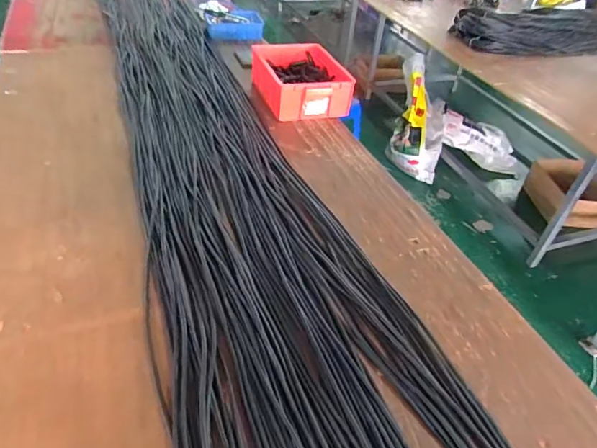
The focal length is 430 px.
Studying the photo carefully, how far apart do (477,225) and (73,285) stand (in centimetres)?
230.7

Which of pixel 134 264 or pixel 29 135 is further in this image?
pixel 29 135

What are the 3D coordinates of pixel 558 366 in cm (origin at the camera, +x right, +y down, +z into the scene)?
(54.8, 30.0, 91.4)

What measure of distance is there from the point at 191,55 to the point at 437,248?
57.96 inches

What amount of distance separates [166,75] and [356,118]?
3.837ft

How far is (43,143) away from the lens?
1414mm

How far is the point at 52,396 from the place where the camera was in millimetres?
798

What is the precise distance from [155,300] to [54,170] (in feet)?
2.10

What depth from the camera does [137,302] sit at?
3.155 feet

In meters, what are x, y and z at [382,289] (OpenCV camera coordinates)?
(0.201, 0.157, 1.032)

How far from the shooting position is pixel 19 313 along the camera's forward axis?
0.92 metres

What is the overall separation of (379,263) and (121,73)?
136.9cm

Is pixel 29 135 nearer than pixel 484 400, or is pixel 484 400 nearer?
pixel 484 400

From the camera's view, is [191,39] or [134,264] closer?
[134,264]

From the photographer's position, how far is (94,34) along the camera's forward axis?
7.336 ft

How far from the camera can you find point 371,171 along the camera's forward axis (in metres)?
1.46

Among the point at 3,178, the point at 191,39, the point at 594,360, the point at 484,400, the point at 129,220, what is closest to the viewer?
the point at 484,400

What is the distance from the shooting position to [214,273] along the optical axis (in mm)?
1026

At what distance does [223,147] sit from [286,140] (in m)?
0.23

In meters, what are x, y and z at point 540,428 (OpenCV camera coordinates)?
(0.456, 0.386, 0.816)

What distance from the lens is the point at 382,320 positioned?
96.4 centimetres

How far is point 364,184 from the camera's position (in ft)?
4.64

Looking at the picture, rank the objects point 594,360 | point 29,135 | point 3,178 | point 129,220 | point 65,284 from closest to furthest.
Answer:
point 65,284 → point 129,220 → point 3,178 → point 29,135 → point 594,360
